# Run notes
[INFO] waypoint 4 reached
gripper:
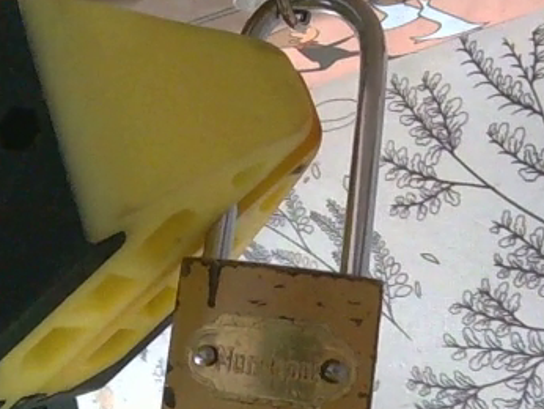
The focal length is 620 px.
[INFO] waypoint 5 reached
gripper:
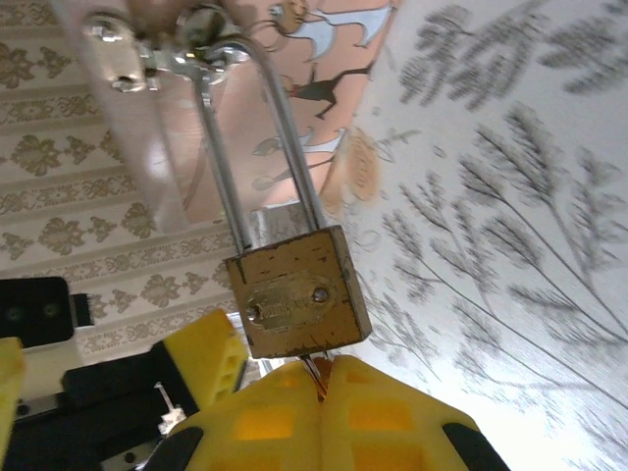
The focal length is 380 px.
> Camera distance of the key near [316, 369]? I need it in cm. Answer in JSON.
{"estimate_cm": 8.5}
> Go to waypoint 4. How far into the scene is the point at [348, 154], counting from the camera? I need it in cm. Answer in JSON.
{"estimate_cm": 16.2}
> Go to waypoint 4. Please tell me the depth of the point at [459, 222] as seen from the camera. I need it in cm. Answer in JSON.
{"estimate_cm": 14.0}
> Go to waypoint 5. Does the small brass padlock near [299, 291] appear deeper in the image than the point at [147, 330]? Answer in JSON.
{"estimate": false}
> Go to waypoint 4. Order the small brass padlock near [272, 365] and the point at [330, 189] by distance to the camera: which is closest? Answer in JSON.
{"estimate": "small brass padlock near [272, 365]"}
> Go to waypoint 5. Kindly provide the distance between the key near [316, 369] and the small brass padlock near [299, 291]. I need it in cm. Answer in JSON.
{"estimate_cm": 1.8}
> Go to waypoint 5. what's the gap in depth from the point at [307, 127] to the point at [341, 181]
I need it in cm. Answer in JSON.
{"estimate_cm": 3.7}
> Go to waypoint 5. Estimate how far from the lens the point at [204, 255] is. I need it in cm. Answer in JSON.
{"estimate_cm": 75.9}
